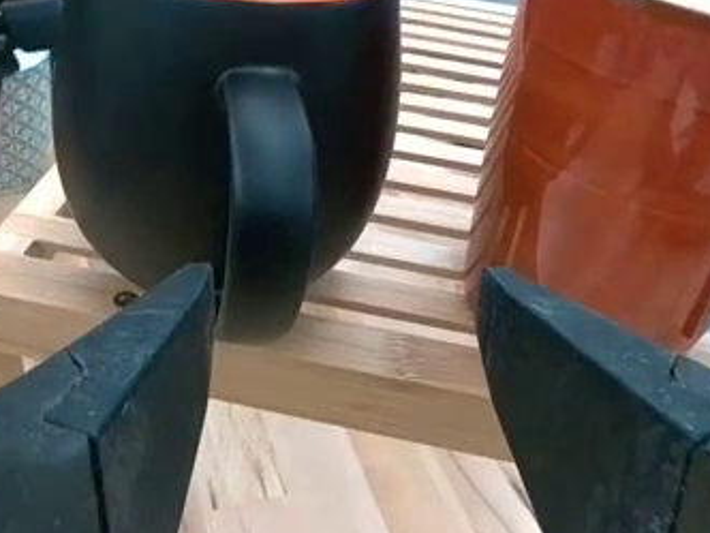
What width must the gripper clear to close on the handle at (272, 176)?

Approximately 0.018 meters

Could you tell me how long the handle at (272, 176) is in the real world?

Approximately 0.064 meters

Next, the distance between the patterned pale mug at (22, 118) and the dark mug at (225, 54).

Approximately 0.403 meters

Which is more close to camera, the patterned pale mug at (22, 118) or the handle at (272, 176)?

The handle

